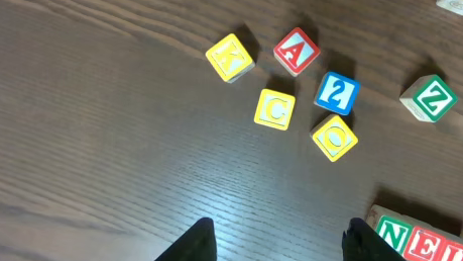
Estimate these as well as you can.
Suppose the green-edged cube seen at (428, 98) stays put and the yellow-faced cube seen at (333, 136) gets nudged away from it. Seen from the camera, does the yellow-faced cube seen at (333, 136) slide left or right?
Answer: left
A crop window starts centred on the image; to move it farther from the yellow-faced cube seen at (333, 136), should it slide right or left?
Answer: left
